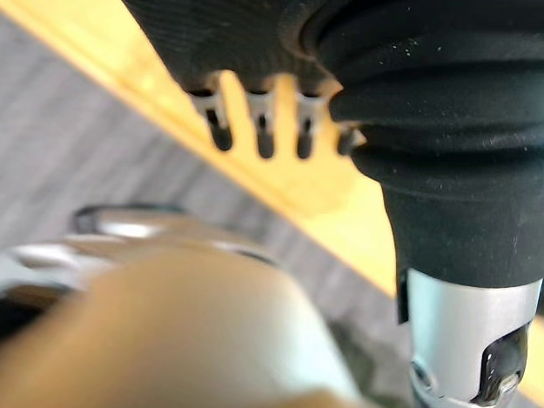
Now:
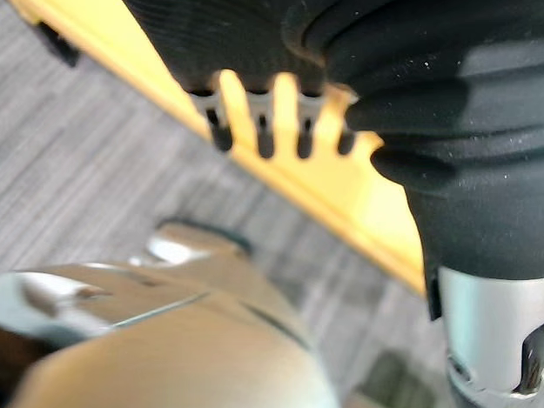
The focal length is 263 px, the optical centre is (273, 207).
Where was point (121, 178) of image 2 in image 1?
[18, 137]
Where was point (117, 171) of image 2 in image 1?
[14, 128]
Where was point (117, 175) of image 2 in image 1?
[13, 132]
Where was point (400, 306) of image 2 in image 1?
[333, 280]
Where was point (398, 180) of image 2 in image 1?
on the gripper
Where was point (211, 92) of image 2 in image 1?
on the gripper
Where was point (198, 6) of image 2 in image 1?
on the gripper
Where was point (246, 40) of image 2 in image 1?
on the gripper
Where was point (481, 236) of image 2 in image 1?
on the gripper
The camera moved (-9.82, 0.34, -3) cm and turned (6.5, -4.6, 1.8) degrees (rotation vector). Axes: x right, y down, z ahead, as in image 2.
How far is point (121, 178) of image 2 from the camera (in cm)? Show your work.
Match in image 1: (18, 137)
Lens distortion: small
With the camera's turn undone = (18, 137) rotated by (-6.5, 4.6, -1.8) degrees = (59, 179)
Shift in x = 59 - 121 = -62 px
Pixels from centre = 59 - 273 = -214 px
Depth = (focal length * move right - pixels from centre * move ahead) / shift = (263 * (-9.82) - (-214) * (-3)) / (-62) = (-2582.66 - 642) / (-62) = -3224.66 / (-62) = 52.0 cm
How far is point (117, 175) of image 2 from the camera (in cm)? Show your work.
Match in image 1: (13, 132)
Lens distortion: small
With the camera's turn undone = (13, 132) rotated by (-6.5, 4.6, -1.8) degrees = (55, 175)
Shift in x = 55 - 117 = -62 px
Pixels from centre = 55 - 273 = -218 px
Depth = (focal length * move right - pixels from centre * move ahead) / shift = (263 * (-9.82) - (-218) * (-3)) / (-62) = (-2582.66 - 654) / (-62) = -3236.66 / (-62) = 52.2 cm
